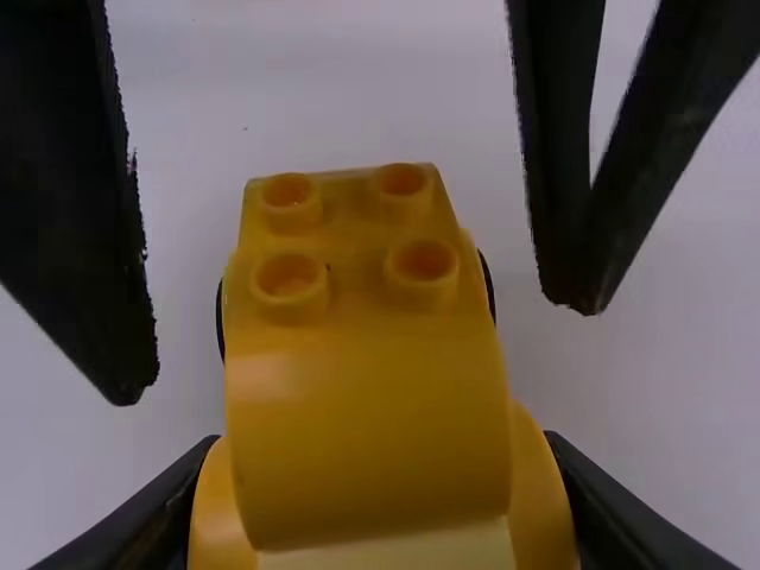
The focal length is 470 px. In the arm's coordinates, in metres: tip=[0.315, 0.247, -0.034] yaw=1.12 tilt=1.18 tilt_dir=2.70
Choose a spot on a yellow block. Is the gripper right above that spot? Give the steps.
Yellow block: pixel (367, 416)
Where the gripper would land: (384, 461)
Error right in the picture ~ -0.001 m
Error up in the picture ~ -0.013 m, ignoring height (the point only appears above the landing spot because of the viewpoint)
Picture right, in the arm's axes = (cos(yaw), sin(yaw)) = (cos(1.12), sin(1.12)) = (0.436, 0.900)
Picture up, in the arm's axes = (-sin(yaw), cos(yaw)) = (-0.900, 0.436)
Move = error right * picture right + error up * picture up = -0.001 * (0.436, 0.900) + (-0.013) * (-0.900, 0.436) = (0.011, -0.007) m
Target = tip + move = (0.315, 0.247) + (0.011, -0.007) = (0.326, 0.240) m
Distance to move = sqrt(0.011**2 + (-0.007)**2) = 0.013 m
Lined up (within 0.02 m)? 0.013 < 0.02, so yes
